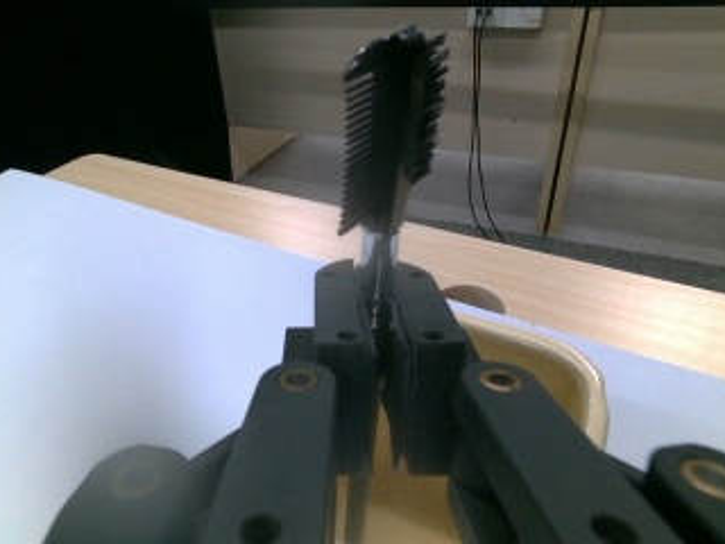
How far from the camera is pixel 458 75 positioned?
52.37 inches

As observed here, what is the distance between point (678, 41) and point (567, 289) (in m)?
1.073

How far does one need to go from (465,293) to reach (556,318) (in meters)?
0.059

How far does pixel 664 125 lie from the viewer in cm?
123.0

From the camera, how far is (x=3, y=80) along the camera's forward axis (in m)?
1.040

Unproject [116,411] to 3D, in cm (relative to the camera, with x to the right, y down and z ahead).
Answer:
(-13.8, 7.8, 26.5)

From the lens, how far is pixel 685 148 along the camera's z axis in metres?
1.241

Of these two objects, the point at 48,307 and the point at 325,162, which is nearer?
the point at 48,307

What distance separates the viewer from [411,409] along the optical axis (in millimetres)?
81

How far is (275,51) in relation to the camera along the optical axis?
150.9 centimetres

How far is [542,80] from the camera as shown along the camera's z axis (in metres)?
1.264

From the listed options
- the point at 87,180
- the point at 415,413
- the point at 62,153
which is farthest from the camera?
the point at 62,153

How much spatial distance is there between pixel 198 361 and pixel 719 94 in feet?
4.319

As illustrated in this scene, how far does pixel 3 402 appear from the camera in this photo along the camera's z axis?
273 mm

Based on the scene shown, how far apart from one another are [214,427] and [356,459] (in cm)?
19.4

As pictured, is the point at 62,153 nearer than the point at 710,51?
No

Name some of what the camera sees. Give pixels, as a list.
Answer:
- comb brush (393,130)

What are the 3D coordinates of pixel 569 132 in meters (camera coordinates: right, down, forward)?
(0.534, -0.362, 1.316)
